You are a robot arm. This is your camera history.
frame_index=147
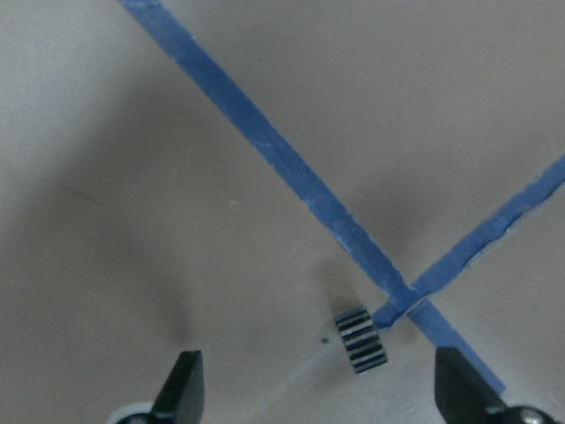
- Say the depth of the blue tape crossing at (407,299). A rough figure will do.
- 155 mm
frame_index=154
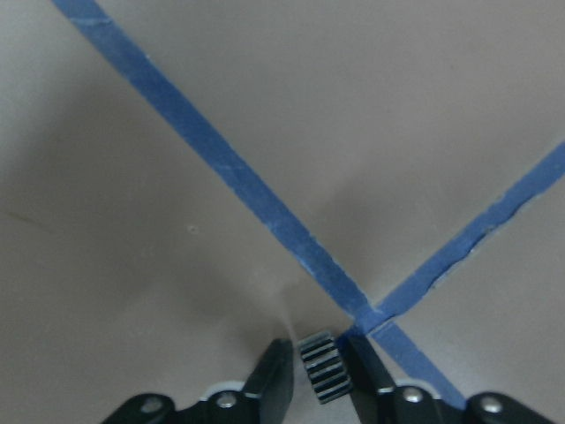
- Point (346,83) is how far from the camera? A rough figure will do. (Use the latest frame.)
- 138 mm
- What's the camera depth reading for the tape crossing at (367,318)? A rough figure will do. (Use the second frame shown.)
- 151 mm
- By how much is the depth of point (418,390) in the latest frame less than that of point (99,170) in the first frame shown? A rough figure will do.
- 37 mm
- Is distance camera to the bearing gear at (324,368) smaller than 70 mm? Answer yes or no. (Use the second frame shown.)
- no
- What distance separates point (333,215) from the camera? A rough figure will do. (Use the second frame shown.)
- 144 mm
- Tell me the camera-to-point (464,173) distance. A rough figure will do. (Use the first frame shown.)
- 147 mm
